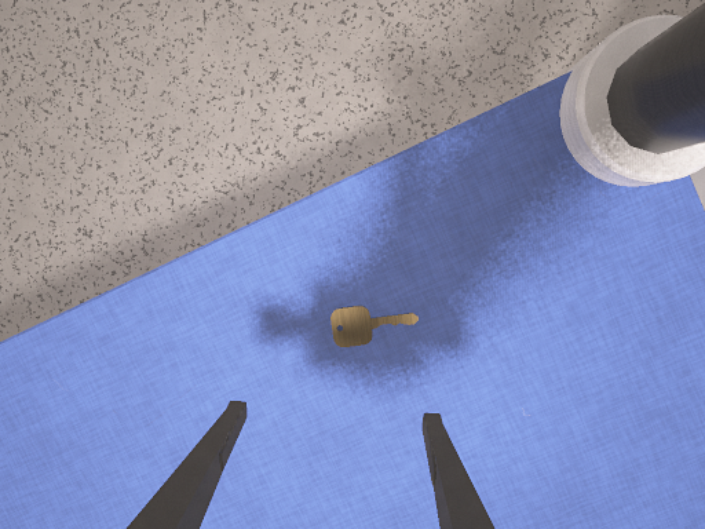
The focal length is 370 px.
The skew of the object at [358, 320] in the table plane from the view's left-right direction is 8 degrees.
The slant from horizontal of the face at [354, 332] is 0 degrees.
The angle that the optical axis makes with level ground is 86 degrees.
